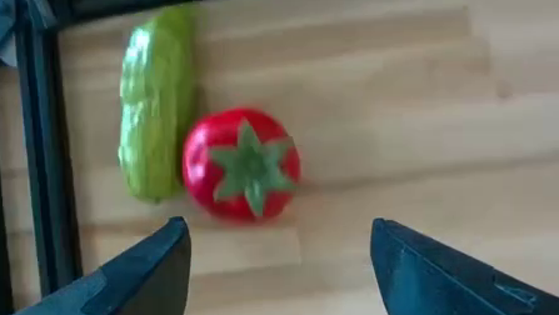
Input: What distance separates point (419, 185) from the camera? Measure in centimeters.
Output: 26.9cm
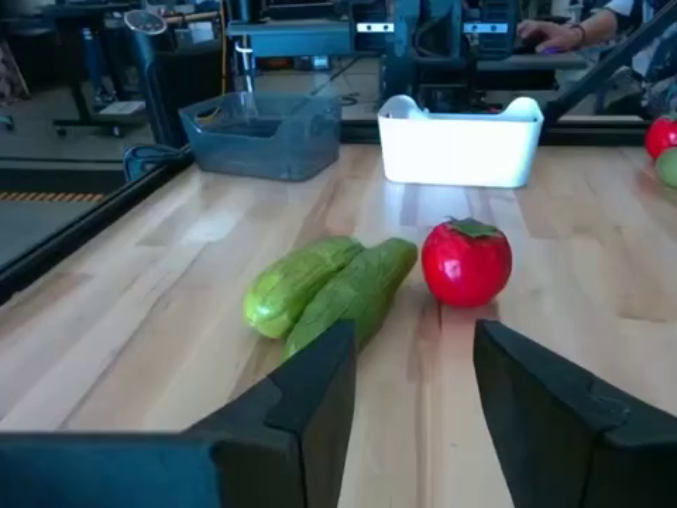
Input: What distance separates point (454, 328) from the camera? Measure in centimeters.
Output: 33.0cm
